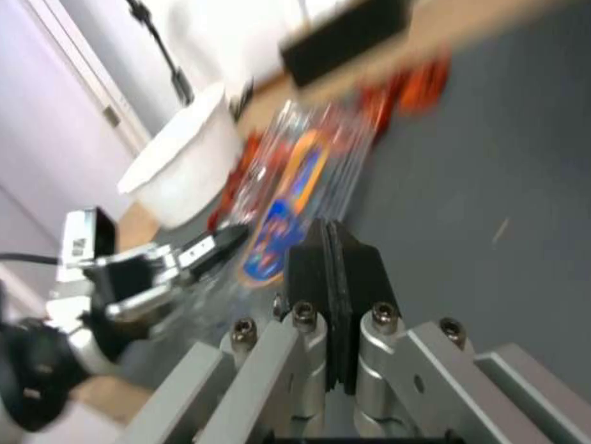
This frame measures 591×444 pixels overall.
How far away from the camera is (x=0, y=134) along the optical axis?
2.774 feet

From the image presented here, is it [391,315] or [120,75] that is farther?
[120,75]

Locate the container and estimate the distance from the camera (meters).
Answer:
[190,167], 0.463 meters

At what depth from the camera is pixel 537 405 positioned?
62mm

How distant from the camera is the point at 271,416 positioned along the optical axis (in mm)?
66

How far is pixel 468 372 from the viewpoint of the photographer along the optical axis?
0.065 metres

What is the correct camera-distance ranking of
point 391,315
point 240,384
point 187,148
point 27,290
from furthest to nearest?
1. point 27,290
2. point 187,148
3. point 391,315
4. point 240,384

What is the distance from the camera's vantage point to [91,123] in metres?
0.860

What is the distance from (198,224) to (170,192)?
5.4 centimetres

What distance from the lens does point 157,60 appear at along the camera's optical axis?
38.43 inches

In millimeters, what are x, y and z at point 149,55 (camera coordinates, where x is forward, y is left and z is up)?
(974, 456, 389)

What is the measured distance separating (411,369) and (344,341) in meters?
0.024

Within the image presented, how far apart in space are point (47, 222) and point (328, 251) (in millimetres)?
1192

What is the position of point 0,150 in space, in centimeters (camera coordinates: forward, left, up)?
(86.4, 81.4, 14.9)

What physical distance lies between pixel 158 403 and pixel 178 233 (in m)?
0.494

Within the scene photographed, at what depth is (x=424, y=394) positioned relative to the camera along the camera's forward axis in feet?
0.231

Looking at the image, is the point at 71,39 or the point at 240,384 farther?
the point at 71,39

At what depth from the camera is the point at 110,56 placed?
97.1cm
